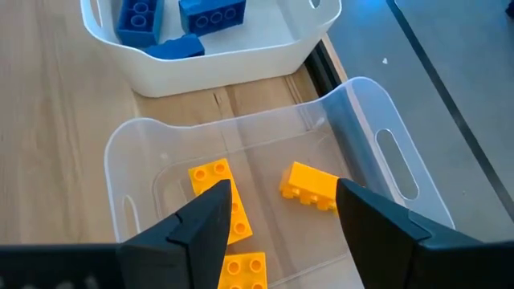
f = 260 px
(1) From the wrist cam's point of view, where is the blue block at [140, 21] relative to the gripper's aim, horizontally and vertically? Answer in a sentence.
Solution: The planar move that aligns the end effector with the blue block at [140, 21] is 12.6 centimeters to the left and 8.0 centimeters up.
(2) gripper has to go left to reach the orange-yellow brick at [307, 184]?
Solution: No.
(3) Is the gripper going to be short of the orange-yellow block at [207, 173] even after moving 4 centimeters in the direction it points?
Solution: Yes.
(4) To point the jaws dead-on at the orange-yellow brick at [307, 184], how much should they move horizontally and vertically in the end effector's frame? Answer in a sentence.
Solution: To center the orange-yellow brick at [307, 184] on the tool axis, the gripper moves 2.7 centimeters to the right and 4.6 centimeters down.
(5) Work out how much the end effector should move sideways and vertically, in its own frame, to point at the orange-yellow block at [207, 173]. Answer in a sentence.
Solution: The in-plane displacement from the gripper axis to the orange-yellow block at [207, 173] amounts to 5.3 centimeters to the left and 3.7 centimeters down.
